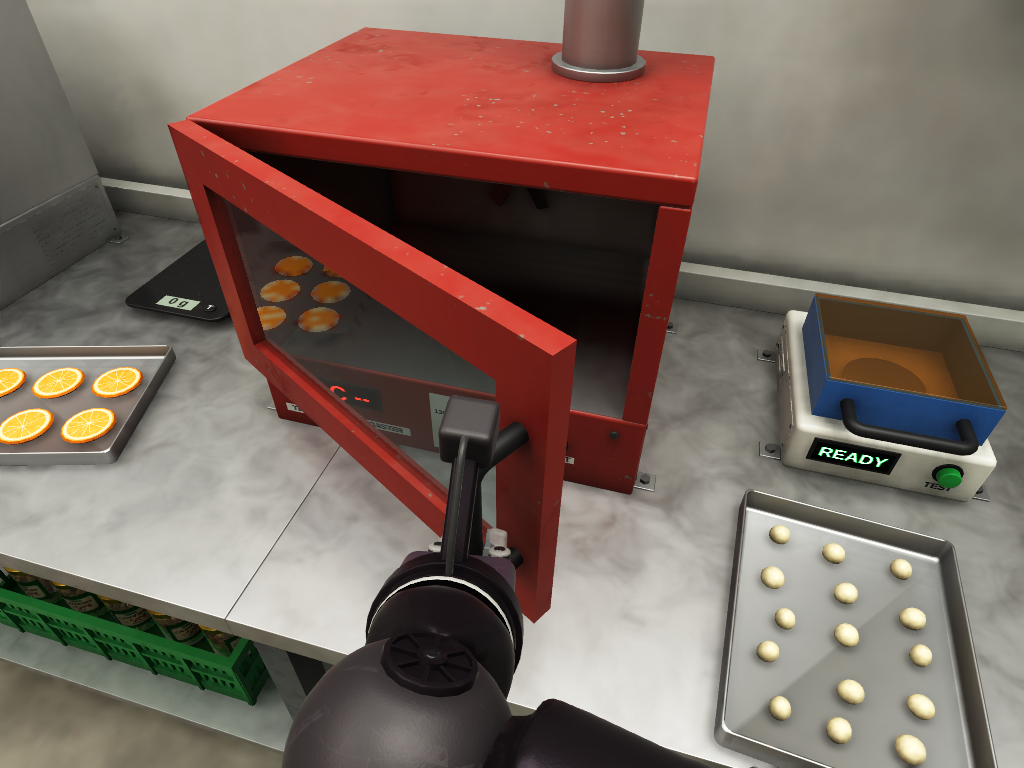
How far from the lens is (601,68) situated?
2.121ft

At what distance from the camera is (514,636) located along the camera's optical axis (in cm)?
27.4

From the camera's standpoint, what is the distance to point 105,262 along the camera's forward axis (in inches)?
42.28

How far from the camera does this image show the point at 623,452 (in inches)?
26.34

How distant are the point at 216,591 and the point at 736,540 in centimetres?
51.7

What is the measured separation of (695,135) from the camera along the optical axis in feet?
1.764

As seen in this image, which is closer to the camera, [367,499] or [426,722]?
[426,722]

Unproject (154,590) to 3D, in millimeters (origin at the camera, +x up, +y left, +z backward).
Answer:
(-198, 343, -615)

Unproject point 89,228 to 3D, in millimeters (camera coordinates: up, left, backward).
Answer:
(263, 714, -1081)

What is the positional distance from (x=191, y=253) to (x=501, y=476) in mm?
889

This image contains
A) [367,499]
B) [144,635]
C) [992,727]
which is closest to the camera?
[992,727]

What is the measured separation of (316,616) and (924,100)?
933 mm

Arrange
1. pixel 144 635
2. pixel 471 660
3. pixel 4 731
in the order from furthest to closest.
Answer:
pixel 4 731 > pixel 144 635 > pixel 471 660

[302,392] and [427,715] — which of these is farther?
[302,392]

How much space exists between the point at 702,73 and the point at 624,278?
25.9cm

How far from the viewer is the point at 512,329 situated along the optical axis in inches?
12.79

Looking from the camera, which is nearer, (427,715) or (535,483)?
(427,715)

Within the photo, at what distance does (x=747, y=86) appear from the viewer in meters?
0.852

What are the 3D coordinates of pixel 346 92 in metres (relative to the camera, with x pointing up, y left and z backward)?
(0.279, 0.159, -0.613)

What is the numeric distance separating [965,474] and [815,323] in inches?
8.81

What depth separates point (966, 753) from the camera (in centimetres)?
51.2

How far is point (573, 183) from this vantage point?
49.9 centimetres

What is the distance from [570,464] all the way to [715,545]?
0.561 ft
